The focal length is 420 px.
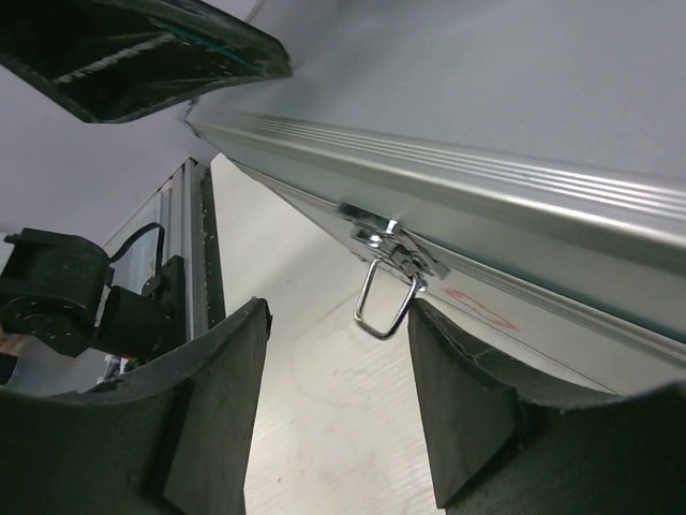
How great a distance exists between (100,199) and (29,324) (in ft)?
1.232

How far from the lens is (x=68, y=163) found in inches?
23.36

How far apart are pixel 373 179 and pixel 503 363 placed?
5.1 cm

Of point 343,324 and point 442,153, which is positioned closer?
point 442,153

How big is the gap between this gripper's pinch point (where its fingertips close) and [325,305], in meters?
0.160

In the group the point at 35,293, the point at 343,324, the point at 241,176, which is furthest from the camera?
the point at 241,176

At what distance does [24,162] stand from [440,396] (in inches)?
26.96

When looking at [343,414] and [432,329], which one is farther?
[343,414]

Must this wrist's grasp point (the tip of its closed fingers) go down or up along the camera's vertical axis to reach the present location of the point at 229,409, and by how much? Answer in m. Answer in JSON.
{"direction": "down", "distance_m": 0.019}

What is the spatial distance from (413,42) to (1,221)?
0.742 meters

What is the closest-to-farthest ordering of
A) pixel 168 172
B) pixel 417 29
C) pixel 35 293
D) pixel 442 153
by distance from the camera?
pixel 442 153, pixel 417 29, pixel 35 293, pixel 168 172

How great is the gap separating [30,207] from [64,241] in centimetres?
36.7

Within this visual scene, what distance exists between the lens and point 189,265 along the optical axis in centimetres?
45.7

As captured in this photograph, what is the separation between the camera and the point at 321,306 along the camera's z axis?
1.017 feet

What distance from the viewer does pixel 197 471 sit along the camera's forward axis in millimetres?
77

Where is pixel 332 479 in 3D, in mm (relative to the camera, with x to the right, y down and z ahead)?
(-6, 127, 240)

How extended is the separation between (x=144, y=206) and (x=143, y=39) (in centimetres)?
58.1

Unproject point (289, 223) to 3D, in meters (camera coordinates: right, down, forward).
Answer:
(-0.049, -0.032, 0.385)

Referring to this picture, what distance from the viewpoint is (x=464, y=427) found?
0.084 meters

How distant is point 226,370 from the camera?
0.313ft

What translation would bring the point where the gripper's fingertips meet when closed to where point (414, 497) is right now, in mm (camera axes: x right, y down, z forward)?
(37, 101, 57)

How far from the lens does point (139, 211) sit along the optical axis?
0.661m

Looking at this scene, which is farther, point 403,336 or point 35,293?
point 35,293

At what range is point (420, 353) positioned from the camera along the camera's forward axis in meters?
0.129

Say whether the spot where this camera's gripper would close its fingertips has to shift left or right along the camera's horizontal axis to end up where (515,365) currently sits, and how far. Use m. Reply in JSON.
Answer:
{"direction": "right", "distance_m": 0.038}

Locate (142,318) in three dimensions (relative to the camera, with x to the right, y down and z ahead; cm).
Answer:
(-18.7, 5.5, 38.7)

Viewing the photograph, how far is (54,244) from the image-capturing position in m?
0.343
